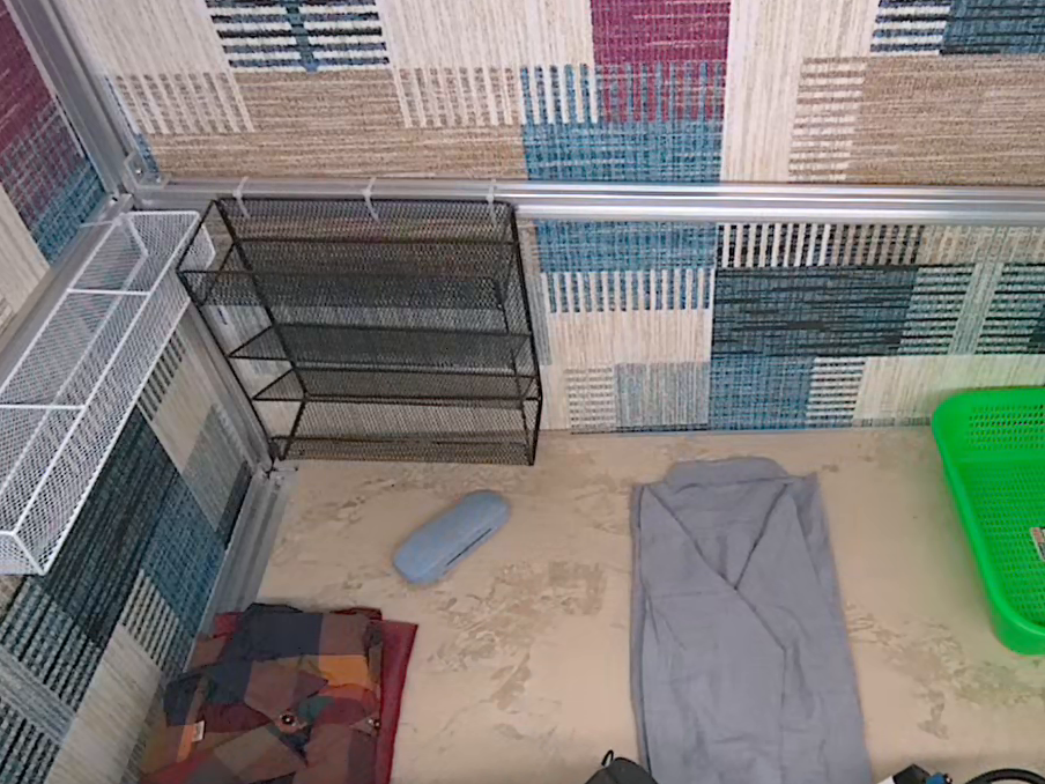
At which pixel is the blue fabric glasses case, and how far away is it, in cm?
(473, 519), 111.3 cm
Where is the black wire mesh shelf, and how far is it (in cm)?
(360, 332), 113.8 cm
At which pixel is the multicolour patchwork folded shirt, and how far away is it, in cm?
(205, 709), 91.9 cm
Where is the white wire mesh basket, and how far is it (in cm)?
(8, 490), 72.0 cm
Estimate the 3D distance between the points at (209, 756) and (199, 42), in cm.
70.2
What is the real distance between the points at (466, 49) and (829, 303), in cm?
51.9
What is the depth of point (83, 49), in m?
0.848
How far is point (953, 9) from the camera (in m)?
0.843
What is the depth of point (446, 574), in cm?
108.5
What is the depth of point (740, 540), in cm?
109.9
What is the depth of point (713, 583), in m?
1.053
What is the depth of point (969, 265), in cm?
107.9
